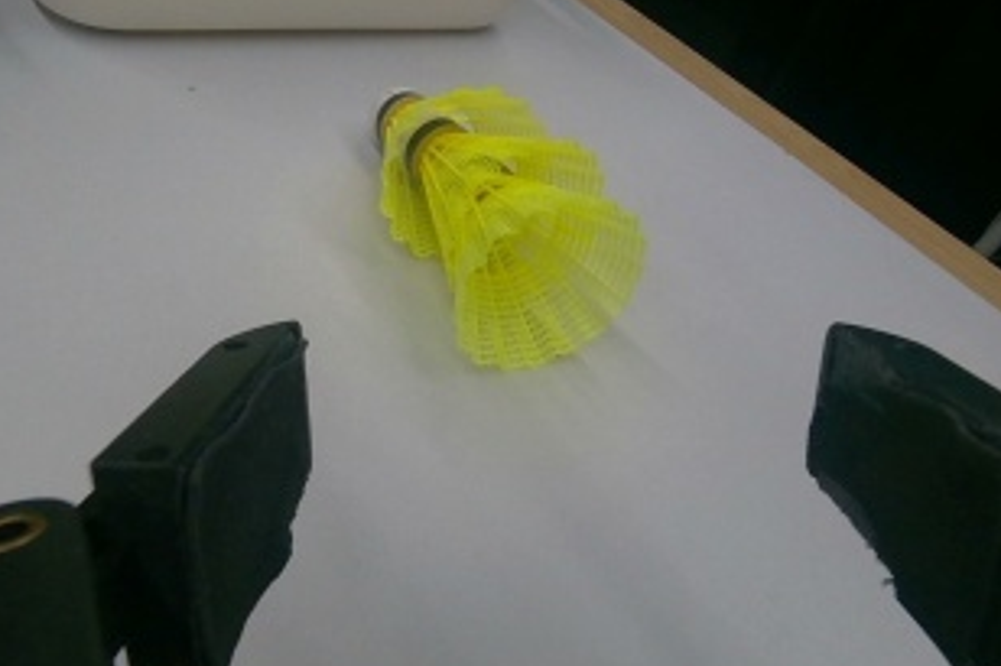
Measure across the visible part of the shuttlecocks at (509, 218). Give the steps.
True size ≈ 10.6 cm
Edges: (435, 95), (584, 343)
Size in pixels = sqrt((584 - 435)^2 + (343 - 95)^2) = 289 px
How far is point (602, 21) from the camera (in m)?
0.471
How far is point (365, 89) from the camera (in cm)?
32.6
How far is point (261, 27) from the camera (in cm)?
32.7
